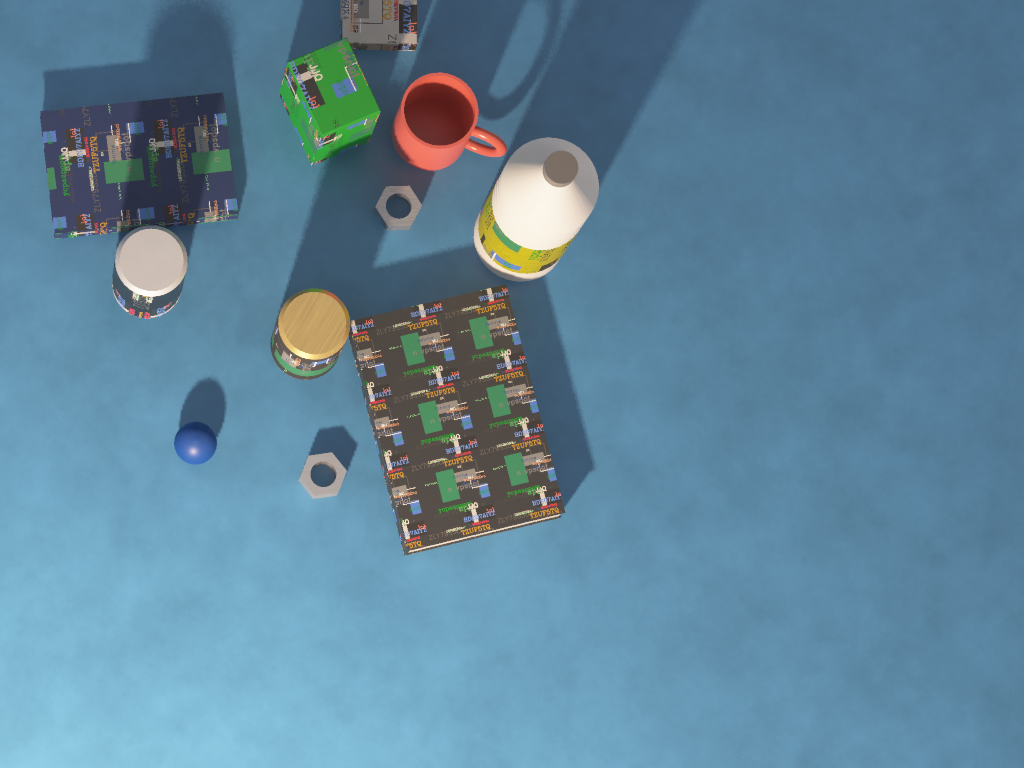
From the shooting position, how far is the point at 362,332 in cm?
405.1

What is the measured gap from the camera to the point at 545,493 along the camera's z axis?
404.7cm

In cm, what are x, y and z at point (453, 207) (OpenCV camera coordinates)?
(-5.5, -16.7, 411.6)

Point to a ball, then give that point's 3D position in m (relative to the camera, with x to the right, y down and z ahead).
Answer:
(195, 443), at (-0.293, 0.055, 4.011)

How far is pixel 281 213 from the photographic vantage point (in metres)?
4.10

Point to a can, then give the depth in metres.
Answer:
[149, 271], 3.949 metres

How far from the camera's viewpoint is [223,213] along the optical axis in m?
4.07

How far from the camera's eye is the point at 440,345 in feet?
13.31

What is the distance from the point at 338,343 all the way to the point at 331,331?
0.01 m

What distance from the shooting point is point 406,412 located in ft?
13.27

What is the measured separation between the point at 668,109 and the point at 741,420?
30.8cm

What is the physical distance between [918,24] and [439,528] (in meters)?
0.69

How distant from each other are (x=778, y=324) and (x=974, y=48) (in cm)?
33.8

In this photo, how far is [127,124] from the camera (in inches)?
160.22

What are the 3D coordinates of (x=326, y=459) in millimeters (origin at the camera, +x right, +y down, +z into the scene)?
(-173, 70, 4042)

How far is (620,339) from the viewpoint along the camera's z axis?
13.499ft
